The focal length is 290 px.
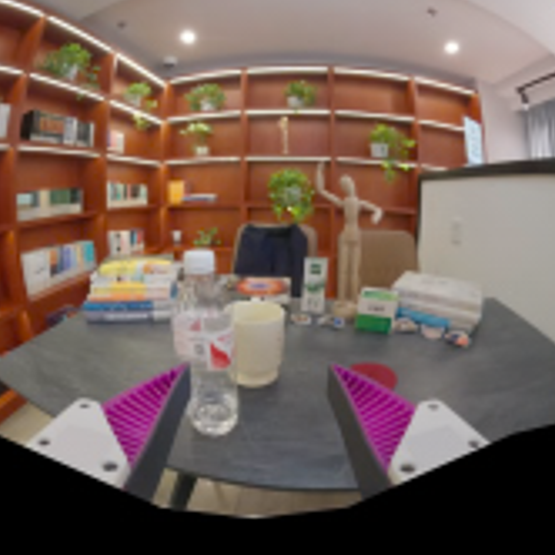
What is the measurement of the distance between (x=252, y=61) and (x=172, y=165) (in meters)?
1.327

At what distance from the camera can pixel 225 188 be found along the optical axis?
8.848 ft

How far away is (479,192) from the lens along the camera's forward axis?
0.824 meters

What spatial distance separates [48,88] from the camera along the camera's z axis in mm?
1103

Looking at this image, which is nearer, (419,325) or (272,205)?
(419,325)

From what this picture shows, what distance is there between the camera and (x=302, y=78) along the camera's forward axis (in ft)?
7.477

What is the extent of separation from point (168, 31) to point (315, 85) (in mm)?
1431

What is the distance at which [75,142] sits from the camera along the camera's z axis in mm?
1526

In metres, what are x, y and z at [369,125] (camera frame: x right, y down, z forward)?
(0.870, -1.365, 2.324)

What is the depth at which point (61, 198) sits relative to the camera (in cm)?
156.6

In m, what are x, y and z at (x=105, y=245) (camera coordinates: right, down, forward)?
(-1.277, -0.217, 1.901)

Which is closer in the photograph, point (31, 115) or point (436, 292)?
point (436, 292)

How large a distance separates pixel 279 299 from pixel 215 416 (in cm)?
38.8

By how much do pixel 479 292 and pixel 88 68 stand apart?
2416mm

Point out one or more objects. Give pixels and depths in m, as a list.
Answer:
- grey table (299, 422): 0.337 m
- bookshelves (31, 148): 1.052 m

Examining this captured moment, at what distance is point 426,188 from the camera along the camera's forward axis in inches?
51.99

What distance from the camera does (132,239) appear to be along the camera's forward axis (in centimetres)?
237.7

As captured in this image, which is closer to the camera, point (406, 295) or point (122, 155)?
point (406, 295)
